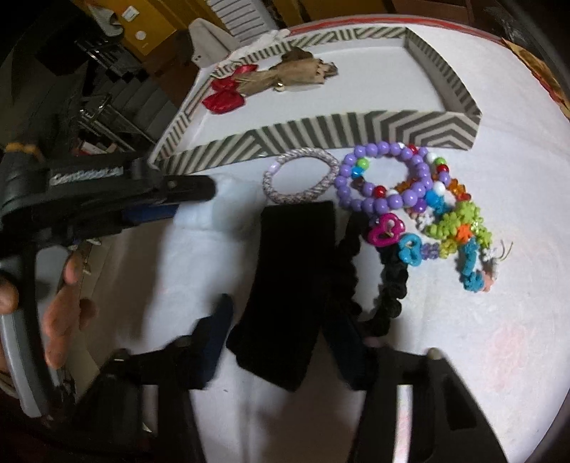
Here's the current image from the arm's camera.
Operator: Compare point (390, 164) with the black scrunchie @ (388, 284): which one is closer to the camera?
Robot: the black scrunchie @ (388, 284)
Operator: How far are point (390, 164) and the black scrunchie @ (388, 284) from each other?
Robot: That's roughly 8.8cm.
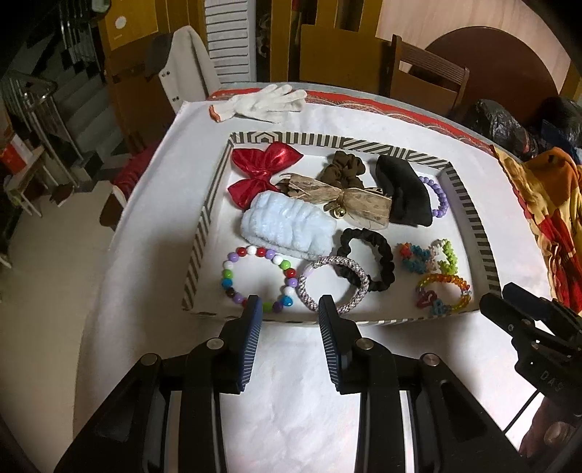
Operator: Compare the white work glove @ (266, 104) with the striped tray @ (469, 204): which one is closer to the camera?
Robot: the striped tray
Operator: How far are the striped tray @ (469, 204) and the red satin bow @ (266, 171) from each other?
Robot: That's roughly 27.9cm.
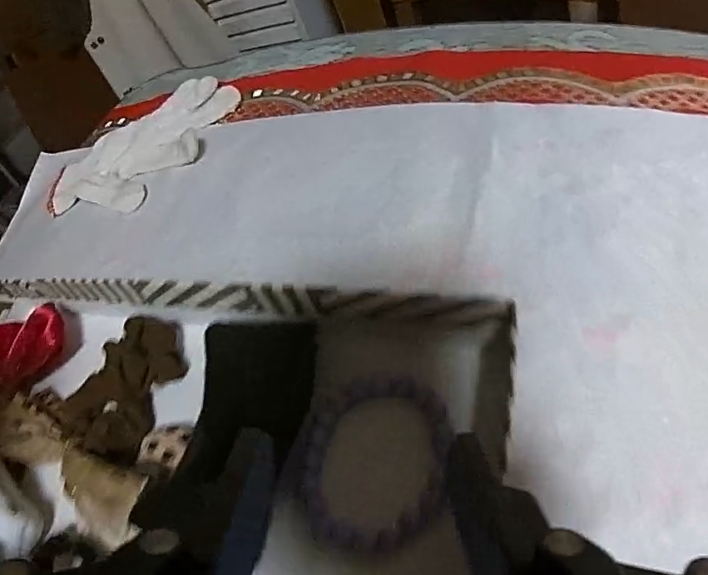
Operator: Compare point (466, 6) with point (698, 15): which one is closer to the camera?
Robot: point (698, 15)
Operator: How far are point (492, 100) and point (262, 154) from each other?
Robot: That's roughly 15.8cm.
